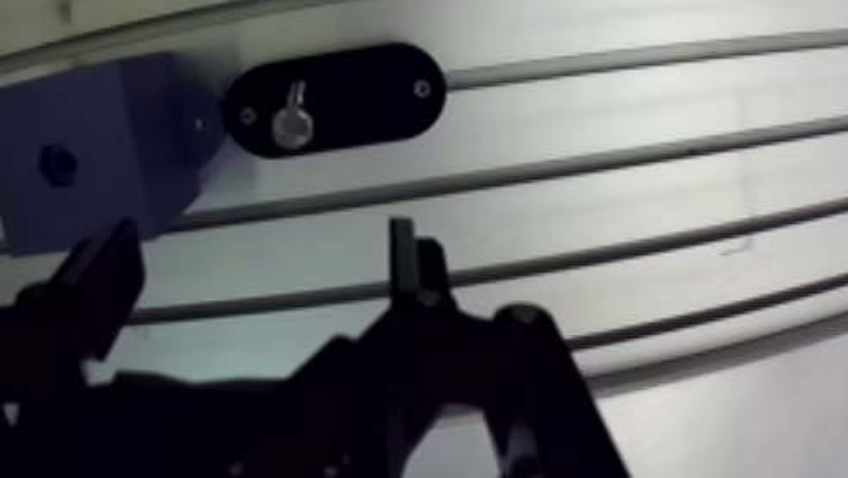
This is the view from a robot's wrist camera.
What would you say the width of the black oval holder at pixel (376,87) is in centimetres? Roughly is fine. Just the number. 4
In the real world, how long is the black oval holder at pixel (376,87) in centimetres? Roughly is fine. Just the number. 11
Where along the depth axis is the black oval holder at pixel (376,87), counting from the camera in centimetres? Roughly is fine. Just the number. 30
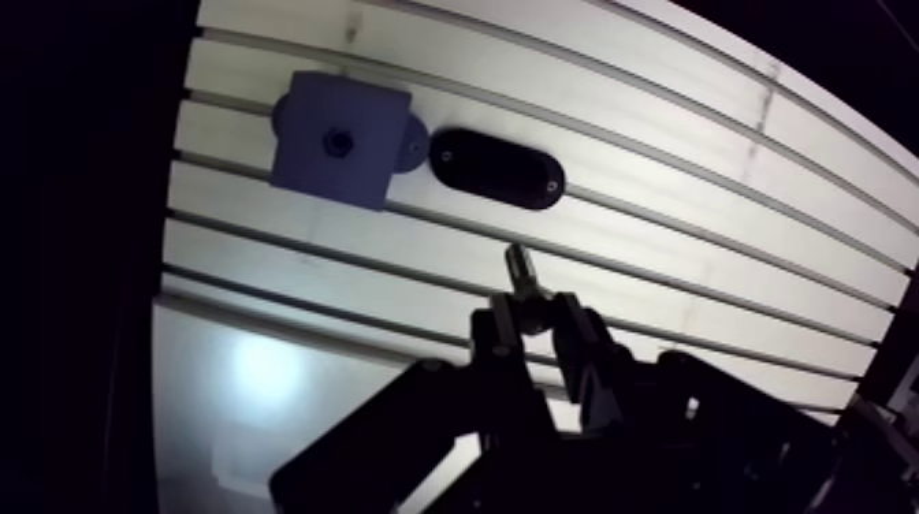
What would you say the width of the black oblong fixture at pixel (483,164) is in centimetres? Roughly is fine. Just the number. 4
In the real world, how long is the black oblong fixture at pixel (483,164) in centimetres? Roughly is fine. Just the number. 10
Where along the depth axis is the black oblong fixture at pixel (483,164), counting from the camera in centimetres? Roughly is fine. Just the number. 38
